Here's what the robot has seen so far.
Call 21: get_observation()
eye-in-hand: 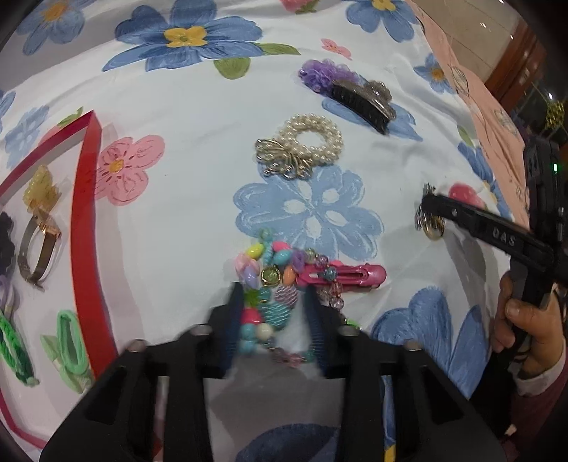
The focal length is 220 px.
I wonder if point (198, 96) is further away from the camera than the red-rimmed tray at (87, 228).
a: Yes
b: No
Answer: a: Yes
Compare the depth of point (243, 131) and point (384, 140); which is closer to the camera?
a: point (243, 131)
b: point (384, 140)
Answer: a: point (243, 131)
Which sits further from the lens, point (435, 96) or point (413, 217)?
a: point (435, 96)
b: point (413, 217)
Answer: a: point (435, 96)
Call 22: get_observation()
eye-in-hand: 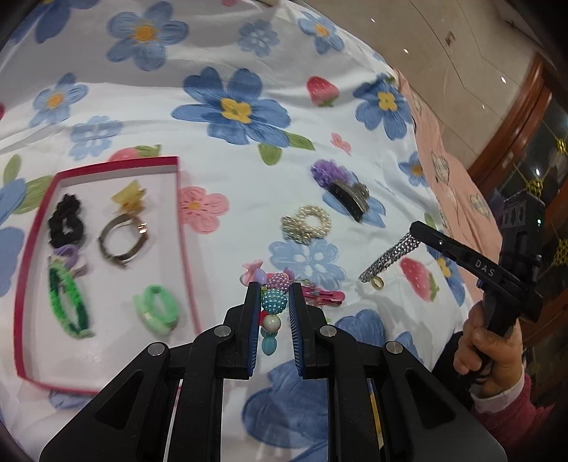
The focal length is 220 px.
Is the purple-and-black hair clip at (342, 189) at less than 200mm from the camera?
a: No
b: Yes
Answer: a: No
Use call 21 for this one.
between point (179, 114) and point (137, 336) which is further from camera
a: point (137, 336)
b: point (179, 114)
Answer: b: point (179, 114)
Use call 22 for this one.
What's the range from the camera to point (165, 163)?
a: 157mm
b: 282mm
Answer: b: 282mm
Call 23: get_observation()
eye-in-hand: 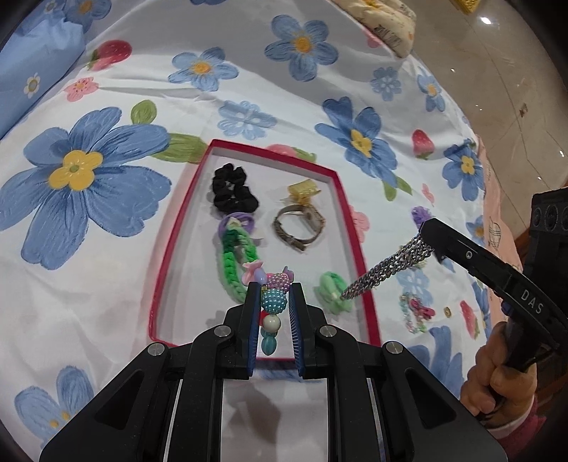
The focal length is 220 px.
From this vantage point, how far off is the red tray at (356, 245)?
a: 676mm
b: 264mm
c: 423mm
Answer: b: 264mm
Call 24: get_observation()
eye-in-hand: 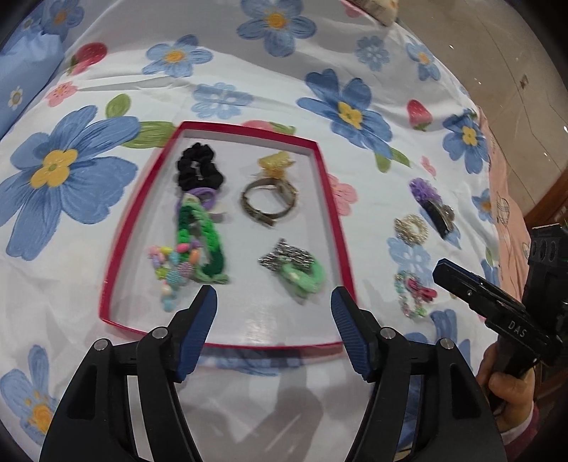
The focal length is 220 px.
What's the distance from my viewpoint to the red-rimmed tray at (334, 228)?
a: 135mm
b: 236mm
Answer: b: 236mm
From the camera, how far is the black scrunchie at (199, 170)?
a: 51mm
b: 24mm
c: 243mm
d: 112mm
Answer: c: 243mm
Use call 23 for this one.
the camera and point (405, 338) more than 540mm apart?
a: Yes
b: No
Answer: b: No
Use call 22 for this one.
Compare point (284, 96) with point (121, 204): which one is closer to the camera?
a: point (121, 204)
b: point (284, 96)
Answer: a: point (121, 204)
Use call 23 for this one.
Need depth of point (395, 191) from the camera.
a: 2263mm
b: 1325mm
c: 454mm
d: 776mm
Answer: c: 454mm
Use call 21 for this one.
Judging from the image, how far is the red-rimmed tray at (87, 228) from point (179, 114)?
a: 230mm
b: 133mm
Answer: b: 133mm
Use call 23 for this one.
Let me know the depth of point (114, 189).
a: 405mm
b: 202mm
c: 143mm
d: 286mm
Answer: b: 202mm
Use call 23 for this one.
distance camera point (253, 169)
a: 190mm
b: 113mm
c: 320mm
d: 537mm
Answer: c: 320mm
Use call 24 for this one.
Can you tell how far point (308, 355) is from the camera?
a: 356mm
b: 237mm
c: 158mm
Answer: c: 158mm
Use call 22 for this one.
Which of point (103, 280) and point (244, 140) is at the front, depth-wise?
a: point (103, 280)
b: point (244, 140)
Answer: a: point (103, 280)
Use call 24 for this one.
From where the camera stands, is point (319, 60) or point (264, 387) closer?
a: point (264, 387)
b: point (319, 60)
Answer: a: point (264, 387)
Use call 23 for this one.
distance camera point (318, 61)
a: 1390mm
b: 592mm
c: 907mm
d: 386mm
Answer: d: 386mm
